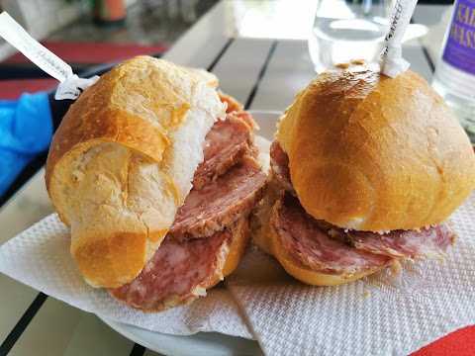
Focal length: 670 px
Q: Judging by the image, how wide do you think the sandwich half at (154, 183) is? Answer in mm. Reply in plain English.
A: Around 85 millimetres, I'd say.
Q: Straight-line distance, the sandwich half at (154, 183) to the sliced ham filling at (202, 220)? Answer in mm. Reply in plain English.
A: Around 25 millimetres, point to point.
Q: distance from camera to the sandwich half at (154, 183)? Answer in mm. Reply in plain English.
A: Roughly 257 millimetres from the viewpoint.
